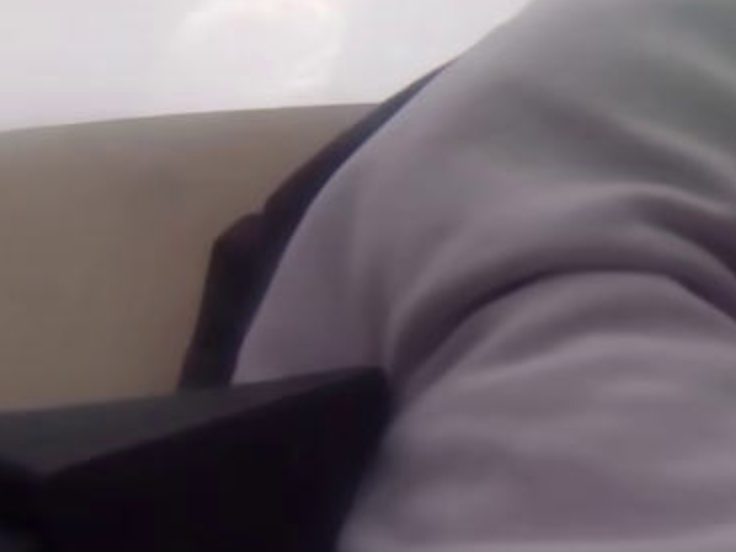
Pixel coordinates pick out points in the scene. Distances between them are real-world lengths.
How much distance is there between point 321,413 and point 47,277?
183 mm

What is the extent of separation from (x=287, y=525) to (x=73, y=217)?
19.9 cm

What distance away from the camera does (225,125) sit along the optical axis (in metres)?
0.261

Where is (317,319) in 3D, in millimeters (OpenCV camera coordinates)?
(-8, 7, 112)

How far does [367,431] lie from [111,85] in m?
0.288

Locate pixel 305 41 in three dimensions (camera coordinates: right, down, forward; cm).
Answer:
(-3.8, -12.1, 35.0)

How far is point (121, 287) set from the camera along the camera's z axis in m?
0.224

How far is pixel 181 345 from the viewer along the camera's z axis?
0.205 meters

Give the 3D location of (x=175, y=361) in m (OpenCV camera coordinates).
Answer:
(-0.060, 0.026, 0.203)

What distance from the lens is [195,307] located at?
21.2cm

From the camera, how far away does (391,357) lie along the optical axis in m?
0.101

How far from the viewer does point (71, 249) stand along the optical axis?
0.239 meters

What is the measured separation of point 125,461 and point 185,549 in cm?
1.4

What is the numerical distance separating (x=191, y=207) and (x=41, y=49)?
0.830 ft

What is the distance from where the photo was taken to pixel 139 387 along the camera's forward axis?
0.656ft

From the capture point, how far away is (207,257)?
22.3 centimetres

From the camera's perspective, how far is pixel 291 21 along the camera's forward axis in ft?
1.201
